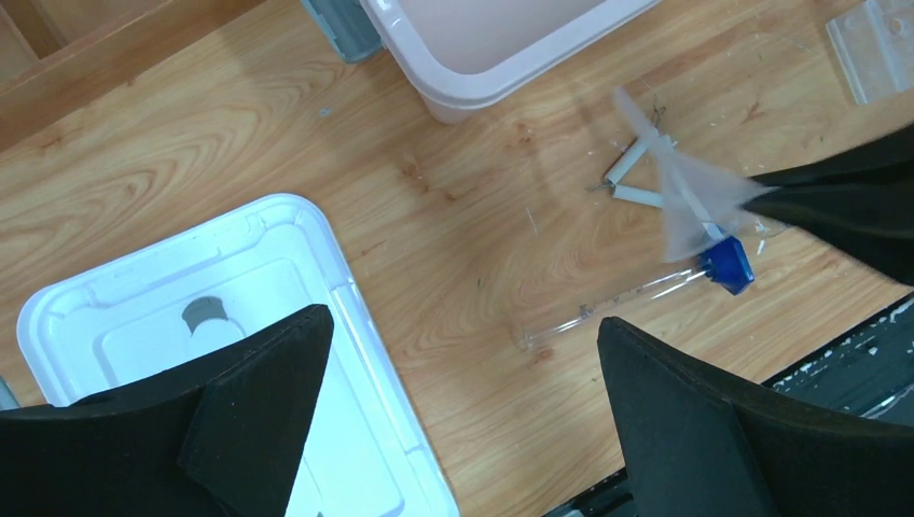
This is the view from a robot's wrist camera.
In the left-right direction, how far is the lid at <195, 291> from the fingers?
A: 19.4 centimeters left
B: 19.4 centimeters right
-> A
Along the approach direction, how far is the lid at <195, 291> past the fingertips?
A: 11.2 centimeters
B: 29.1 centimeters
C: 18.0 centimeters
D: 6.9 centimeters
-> A
